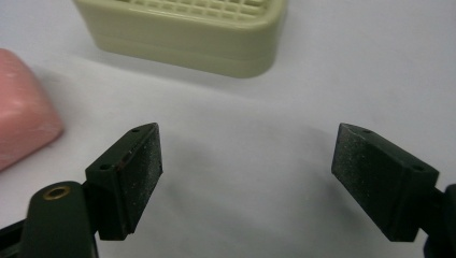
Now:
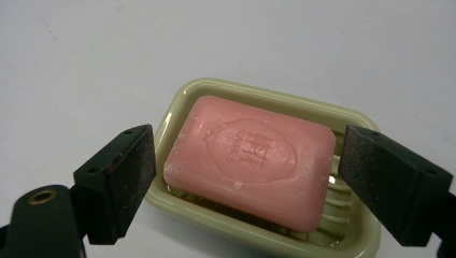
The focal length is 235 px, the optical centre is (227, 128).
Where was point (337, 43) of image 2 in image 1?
out of view
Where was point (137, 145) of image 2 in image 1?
on the gripper
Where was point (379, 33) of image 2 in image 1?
out of view
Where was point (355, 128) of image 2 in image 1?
on the gripper
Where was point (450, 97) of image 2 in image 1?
out of view
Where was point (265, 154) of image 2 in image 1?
out of view
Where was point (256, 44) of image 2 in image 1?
out of view
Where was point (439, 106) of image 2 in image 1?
out of view
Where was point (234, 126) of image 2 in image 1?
out of view
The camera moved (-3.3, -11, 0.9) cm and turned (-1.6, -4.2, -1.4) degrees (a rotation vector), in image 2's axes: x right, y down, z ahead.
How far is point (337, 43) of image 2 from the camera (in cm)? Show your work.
In image 1: out of view, so can't triangulate
Depth ≈ 20.1 cm
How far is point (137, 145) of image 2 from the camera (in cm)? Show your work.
In image 1: it moves with the camera, so can't triangulate
Depth ≈ 8.1 cm
